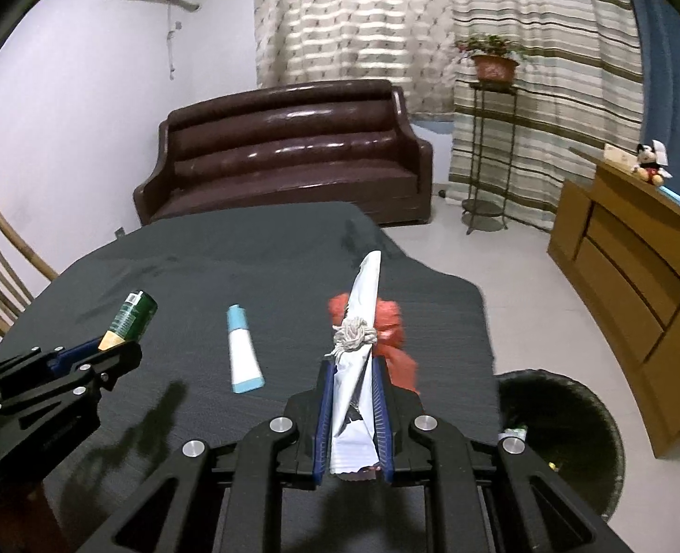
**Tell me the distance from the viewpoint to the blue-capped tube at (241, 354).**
about 8.7 in

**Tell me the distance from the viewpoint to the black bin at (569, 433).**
about 9.3 in

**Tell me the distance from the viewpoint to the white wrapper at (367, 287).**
about 5.4 in

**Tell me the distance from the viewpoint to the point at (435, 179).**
about 83.8 in

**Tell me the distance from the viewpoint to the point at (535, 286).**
about 45.9 in

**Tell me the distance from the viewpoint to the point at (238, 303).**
about 11.0 in

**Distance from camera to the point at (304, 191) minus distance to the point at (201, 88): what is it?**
about -10.8 in

